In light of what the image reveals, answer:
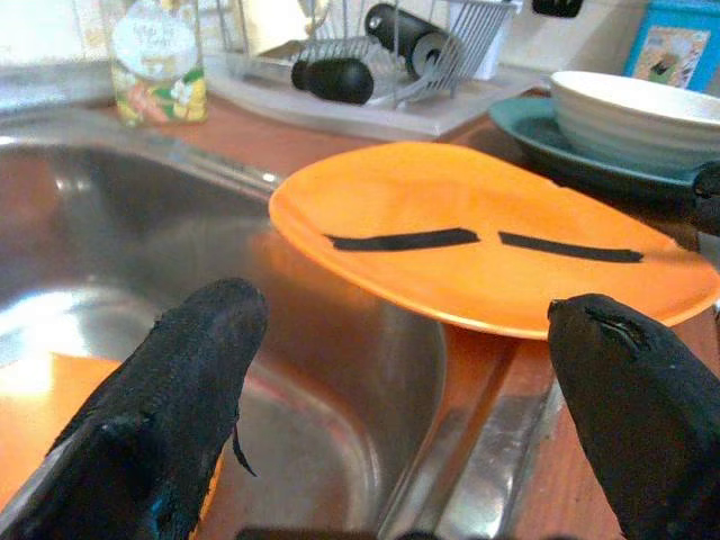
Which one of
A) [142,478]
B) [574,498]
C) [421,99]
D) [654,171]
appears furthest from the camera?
[421,99]

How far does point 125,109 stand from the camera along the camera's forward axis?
15.01 inches

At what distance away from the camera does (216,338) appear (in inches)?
2.98

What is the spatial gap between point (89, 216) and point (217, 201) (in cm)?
12.7

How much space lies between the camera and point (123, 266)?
0.386 meters

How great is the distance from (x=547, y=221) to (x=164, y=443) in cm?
26.8

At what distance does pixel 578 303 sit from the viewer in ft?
0.297

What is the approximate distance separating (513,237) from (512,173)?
3.53 inches

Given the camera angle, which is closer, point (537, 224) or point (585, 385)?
point (585, 385)

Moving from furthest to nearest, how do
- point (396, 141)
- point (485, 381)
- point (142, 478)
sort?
point (396, 141)
point (485, 381)
point (142, 478)

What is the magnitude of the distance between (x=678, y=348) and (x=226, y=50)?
1.915ft

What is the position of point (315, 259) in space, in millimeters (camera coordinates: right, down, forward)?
(-20, -5, 187)

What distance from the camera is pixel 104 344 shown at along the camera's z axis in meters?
0.373

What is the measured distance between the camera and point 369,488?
0.936 feet

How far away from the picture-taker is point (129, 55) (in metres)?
0.358

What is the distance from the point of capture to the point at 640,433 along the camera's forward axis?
6.9cm

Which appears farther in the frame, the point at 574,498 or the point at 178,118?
the point at 178,118

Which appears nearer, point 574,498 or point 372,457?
point 574,498

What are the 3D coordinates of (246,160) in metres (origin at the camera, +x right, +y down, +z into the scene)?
(-0.091, -0.087, 0.354)

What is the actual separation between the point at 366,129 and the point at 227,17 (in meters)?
0.240

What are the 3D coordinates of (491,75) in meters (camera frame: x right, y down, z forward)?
(0.174, -0.269, 0.619)

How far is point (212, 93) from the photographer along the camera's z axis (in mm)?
489

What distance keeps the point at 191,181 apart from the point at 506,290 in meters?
0.227
